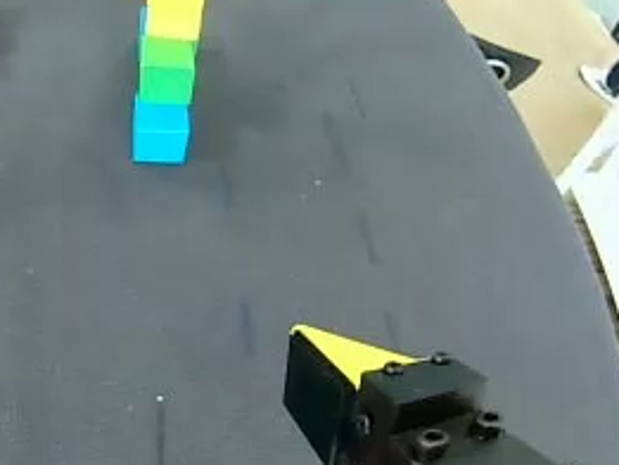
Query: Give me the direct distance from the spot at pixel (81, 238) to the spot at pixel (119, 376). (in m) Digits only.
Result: 0.078
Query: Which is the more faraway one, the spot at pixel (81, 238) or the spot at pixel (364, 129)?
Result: spot at pixel (364, 129)
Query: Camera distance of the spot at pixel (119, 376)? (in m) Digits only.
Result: 0.216
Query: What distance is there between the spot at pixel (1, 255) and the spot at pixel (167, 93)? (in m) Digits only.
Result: 0.126
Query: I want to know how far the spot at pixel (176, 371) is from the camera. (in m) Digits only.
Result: 0.227
